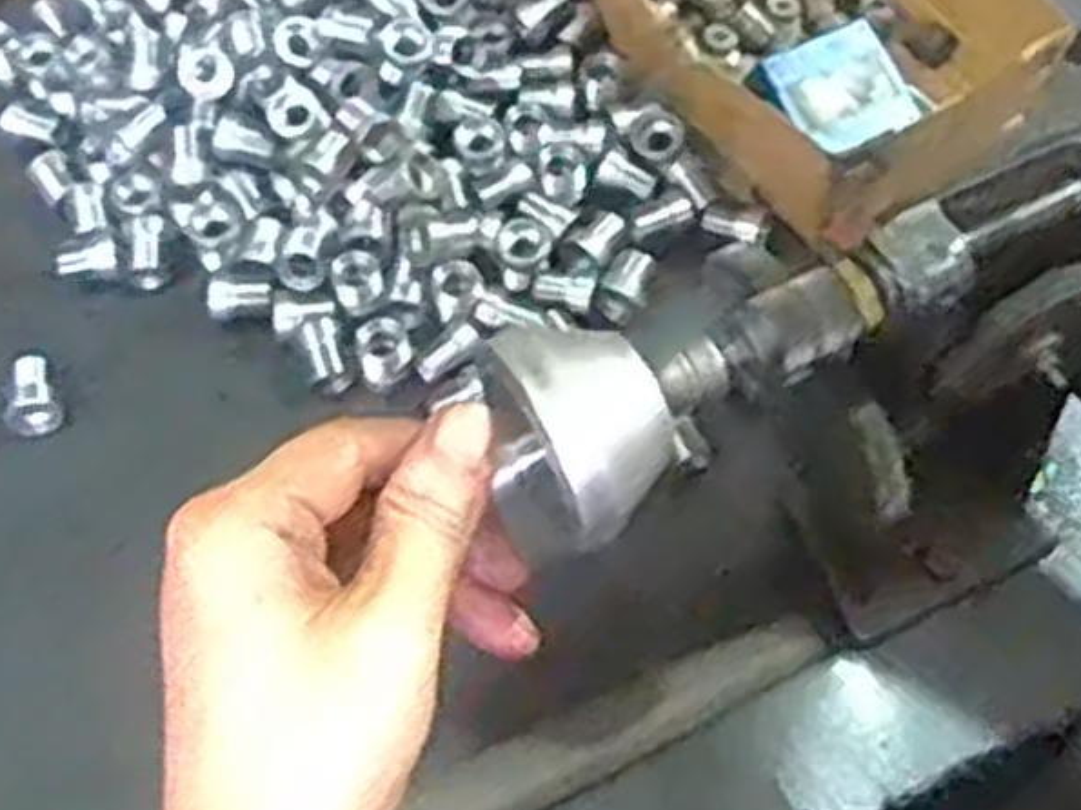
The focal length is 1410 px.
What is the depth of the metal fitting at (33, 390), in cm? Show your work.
Edges: (33, 352), (33, 438)
Physical size ≈ 3.1 cm
Apparent size = 438 − 352 = 86 px
Depth = focal length × physical size ÷ apparent size = 1410 × 3.1 ÷ 86 = 50.8 cm
